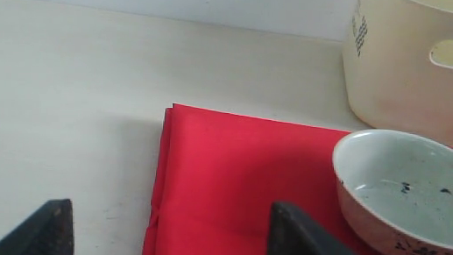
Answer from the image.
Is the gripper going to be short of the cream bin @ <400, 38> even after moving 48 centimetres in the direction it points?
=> No
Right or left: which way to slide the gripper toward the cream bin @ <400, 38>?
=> Right
